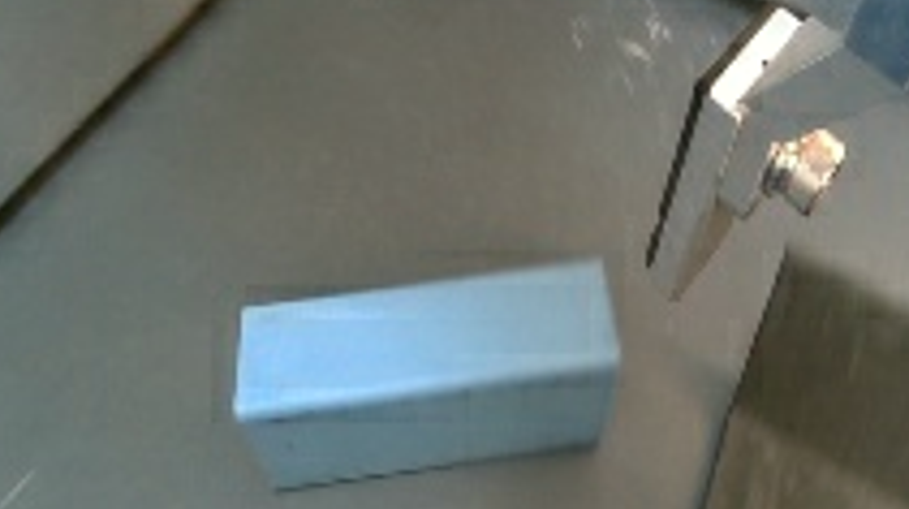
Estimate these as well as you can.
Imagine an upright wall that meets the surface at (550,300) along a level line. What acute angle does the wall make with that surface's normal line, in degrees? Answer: 1 degree
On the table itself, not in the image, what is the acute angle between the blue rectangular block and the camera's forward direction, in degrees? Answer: 87 degrees
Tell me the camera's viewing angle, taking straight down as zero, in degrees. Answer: 35 degrees
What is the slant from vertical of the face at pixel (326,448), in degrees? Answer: 1 degree
